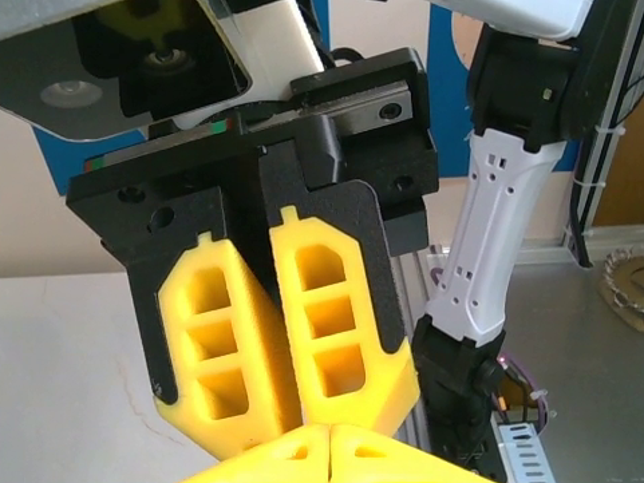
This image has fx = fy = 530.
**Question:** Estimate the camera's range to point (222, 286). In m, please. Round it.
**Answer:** Close to 0.13 m.

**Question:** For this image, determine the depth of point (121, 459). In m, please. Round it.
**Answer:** The camera is 0.57 m from point (121, 459).

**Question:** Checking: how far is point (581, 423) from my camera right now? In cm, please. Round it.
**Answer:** It's about 58 cm away.

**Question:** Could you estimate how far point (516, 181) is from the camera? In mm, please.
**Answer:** It's about 415 mm away.

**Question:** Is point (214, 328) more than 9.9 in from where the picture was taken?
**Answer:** no

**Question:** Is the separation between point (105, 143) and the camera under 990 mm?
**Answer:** yes

